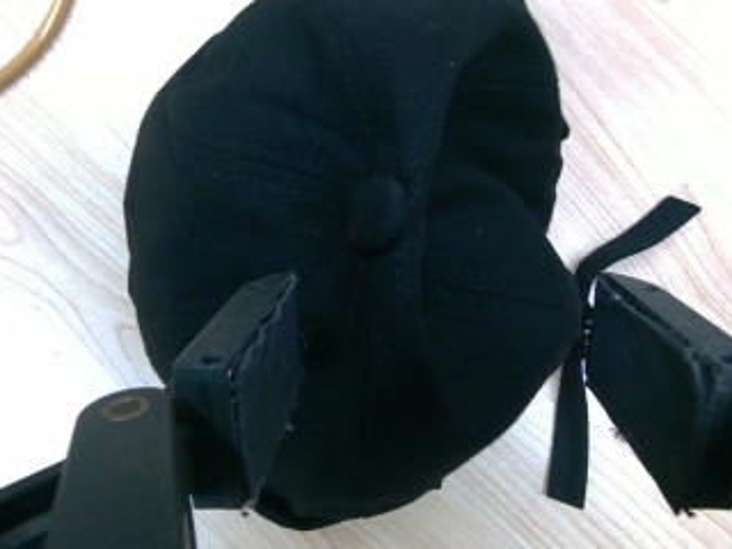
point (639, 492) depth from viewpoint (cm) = 22.9
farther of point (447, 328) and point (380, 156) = point (447, 328)
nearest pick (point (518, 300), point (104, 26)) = point (518, 300)
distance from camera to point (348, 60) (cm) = 12.0
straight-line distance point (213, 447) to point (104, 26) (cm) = 21.8
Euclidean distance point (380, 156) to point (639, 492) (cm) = 21.9
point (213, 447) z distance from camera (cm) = 7.1
